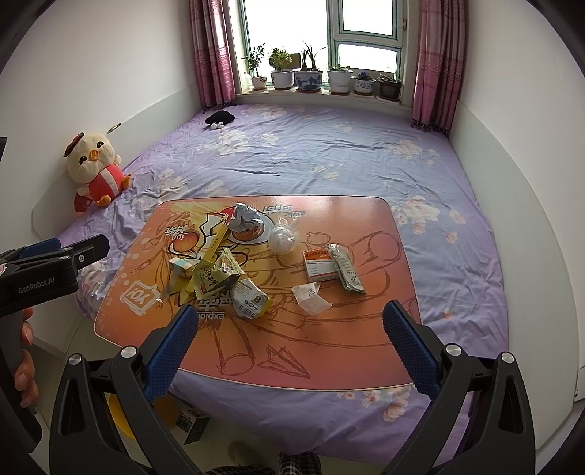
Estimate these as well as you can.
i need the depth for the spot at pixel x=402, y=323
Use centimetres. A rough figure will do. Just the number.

9

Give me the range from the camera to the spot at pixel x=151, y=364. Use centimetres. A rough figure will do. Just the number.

7

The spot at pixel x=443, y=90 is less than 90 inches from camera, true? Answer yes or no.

yes

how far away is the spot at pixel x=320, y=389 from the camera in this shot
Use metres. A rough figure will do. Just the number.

0.23

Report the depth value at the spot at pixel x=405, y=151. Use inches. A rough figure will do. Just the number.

44

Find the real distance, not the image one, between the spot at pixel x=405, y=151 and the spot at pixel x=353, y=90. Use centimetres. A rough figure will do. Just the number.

76

